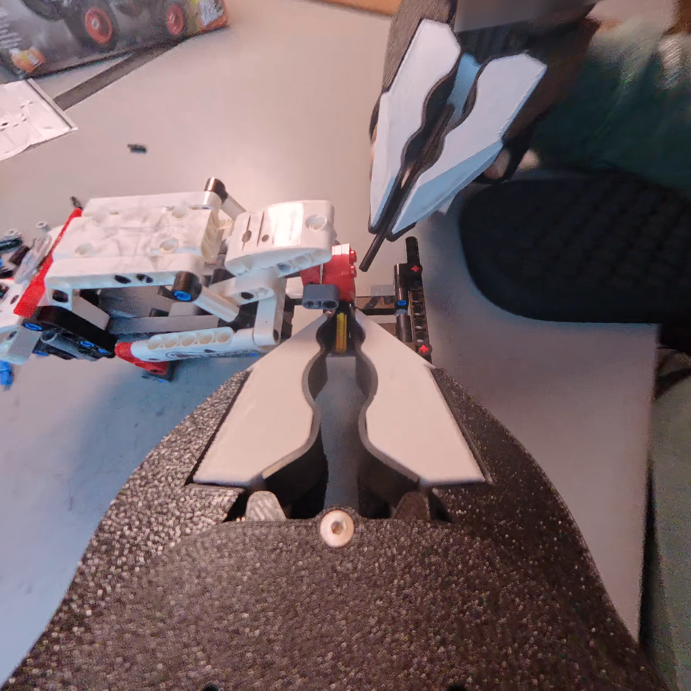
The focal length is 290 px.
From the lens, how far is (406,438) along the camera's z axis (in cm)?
7.4

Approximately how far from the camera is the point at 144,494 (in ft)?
0.200

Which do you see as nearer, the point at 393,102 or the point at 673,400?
the point at 393,102

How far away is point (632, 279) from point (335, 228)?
8.23 inches

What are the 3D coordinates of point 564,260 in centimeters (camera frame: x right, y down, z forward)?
(15.0, -5.8, 19.8)

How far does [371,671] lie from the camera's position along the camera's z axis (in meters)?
0.038

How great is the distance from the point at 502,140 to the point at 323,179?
6.70 inches

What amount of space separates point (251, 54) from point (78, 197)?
0.291 metres

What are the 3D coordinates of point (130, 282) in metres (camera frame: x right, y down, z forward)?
(-0.078, -0.023, 0.106)

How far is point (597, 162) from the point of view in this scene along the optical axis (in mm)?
241

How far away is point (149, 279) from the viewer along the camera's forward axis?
0.347ft

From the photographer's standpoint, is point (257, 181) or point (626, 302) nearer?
point (626, 302)

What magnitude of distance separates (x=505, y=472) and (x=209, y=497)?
0.065 m

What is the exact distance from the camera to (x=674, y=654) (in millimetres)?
121

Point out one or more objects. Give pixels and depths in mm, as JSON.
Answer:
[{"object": "printed box", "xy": [93, 34], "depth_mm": 337}, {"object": "thin black axle", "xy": [371, 254], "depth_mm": 153}, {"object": "counter", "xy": [284, 112], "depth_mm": 312}, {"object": "black holed beam", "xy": [415, 306], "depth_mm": 149}]

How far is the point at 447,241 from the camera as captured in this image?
0.232 metres

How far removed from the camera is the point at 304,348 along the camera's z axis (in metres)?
0.107
